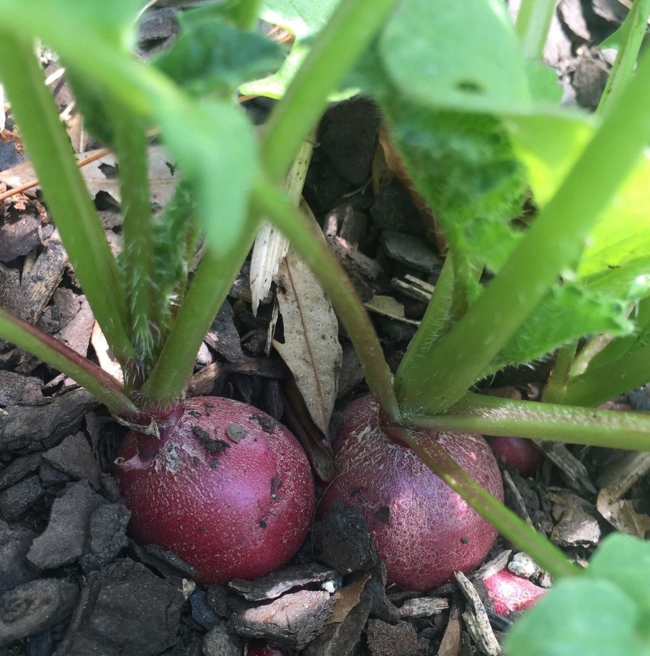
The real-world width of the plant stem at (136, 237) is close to 0.4 cm.
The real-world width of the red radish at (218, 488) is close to 3.1 cm.
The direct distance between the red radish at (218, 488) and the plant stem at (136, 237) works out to 4.6 cm.
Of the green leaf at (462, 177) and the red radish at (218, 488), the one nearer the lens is the green leaf.
